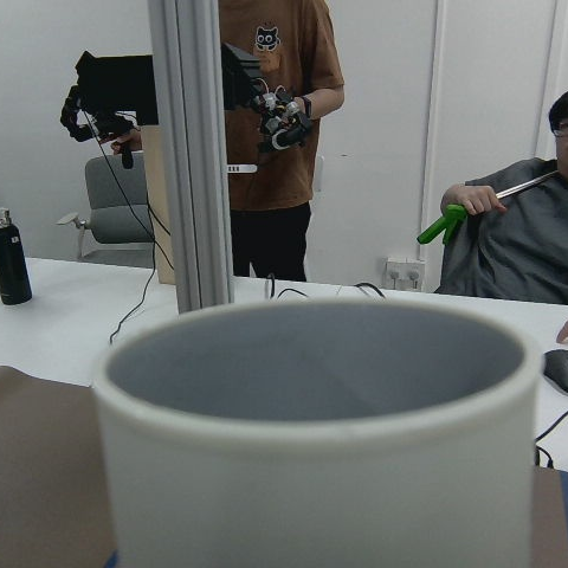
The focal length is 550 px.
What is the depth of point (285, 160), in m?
1.635
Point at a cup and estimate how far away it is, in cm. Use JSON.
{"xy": [307, 432], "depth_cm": 6.8}
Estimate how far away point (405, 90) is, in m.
2.258
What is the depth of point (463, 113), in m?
2.223
